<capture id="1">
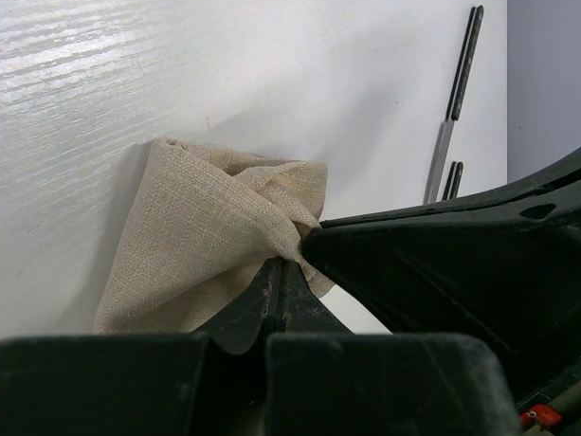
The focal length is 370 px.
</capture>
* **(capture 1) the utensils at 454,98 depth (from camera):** 0.342 meters.
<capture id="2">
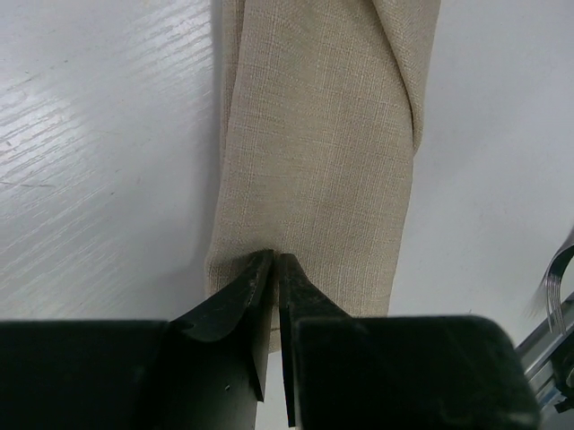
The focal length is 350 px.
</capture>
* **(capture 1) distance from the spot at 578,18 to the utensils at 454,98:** 0.243 meters.
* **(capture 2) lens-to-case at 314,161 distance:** 0.145 meters.
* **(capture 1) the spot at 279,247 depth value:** 0.135 meters.
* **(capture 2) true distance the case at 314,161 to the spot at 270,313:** 0.080 meters.
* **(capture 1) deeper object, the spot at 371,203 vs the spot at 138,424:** The spot at 371,203.
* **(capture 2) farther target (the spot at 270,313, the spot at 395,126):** The spot at 395,126.
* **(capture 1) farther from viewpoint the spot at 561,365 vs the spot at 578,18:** The spot at 578,18.
